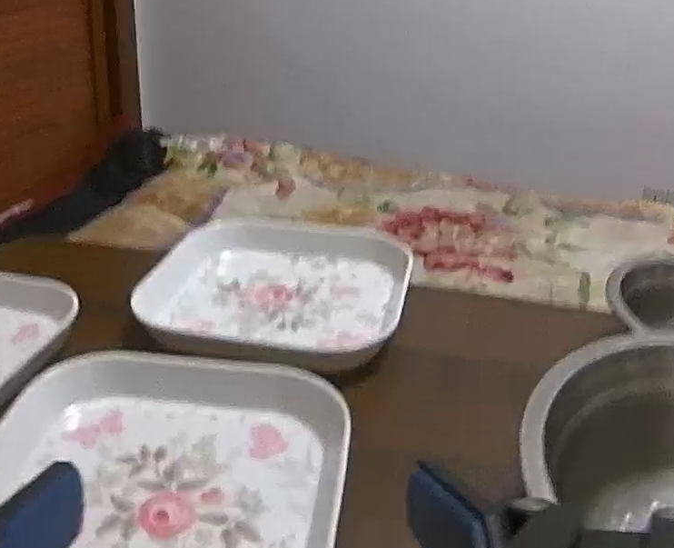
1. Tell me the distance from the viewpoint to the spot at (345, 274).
43.9 centimetres
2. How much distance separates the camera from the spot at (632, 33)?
186.8 centimetres
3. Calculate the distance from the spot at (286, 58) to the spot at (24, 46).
123.7 centimetres
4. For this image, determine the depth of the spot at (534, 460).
20.1 centimetres
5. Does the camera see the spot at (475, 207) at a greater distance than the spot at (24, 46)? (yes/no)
yes
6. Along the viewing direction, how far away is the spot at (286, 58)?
220.1 centimetres
